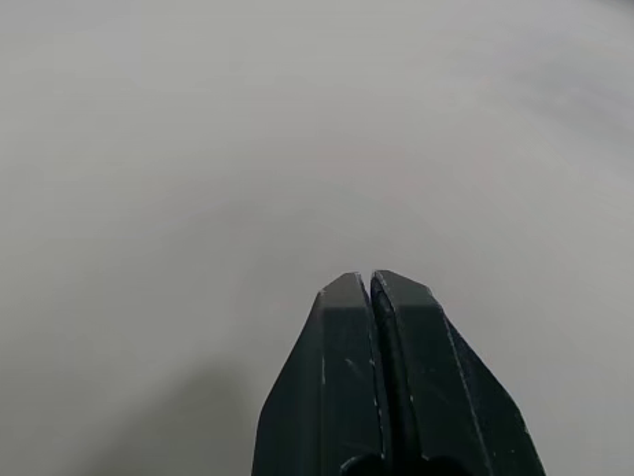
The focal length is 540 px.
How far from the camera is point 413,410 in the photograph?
0.062 m

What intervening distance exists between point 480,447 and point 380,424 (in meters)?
0.011

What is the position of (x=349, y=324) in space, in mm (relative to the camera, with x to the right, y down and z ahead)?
(4, 12, 74)

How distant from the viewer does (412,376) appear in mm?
66

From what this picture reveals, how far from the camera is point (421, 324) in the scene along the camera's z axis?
7.4cm

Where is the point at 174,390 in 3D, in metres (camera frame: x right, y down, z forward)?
(-0.030, 0.032, 0.113)

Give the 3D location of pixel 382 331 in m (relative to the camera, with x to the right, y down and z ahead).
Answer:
(0.009, 0.013, 0.076)

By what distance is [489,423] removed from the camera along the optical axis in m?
0.062

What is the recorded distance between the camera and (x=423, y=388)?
65 millimetres

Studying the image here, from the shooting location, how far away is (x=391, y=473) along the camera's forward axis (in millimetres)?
61

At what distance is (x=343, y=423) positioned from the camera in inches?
2.37

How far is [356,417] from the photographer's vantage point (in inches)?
2.40

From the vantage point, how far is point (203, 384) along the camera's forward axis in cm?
11.4
